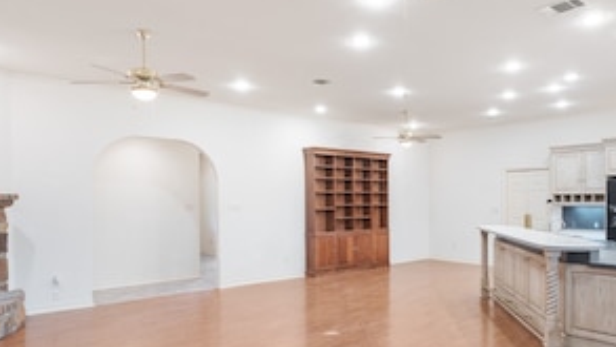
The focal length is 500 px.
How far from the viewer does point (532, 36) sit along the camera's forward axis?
4656mm

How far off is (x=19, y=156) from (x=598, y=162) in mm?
8396

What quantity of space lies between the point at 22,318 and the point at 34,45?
2.95m

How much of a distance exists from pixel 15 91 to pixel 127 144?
2.16m

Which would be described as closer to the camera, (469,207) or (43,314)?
(43,314)

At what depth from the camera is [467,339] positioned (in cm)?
468

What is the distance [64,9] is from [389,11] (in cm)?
265

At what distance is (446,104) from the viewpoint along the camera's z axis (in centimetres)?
787

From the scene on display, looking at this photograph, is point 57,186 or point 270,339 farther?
point 57,186

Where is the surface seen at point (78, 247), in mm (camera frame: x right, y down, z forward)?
(-2925, 985, 6876)

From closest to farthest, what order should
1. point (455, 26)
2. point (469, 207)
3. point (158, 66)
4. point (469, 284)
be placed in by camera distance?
point (455, 26) → point (158, 66) → point (469, 284) → point (469, 207)

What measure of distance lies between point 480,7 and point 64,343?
4.94 metres

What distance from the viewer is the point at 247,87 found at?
7041mm

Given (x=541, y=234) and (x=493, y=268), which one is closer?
(x=541, y=234)

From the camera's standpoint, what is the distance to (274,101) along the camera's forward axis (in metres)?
8.06

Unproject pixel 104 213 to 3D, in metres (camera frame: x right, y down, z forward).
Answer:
(-3.16, 0.66, 8.34)

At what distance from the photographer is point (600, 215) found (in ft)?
26.1

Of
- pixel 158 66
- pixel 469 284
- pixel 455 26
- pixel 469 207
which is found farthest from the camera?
pixel 469 207

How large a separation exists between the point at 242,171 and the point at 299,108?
143 centimetres

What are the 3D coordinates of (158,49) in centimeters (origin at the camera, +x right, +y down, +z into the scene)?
(-147, -125, 538)

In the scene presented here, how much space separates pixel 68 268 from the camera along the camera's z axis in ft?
22.2

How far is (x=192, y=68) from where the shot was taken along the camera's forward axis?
6.08m

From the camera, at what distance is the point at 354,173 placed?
984 cm
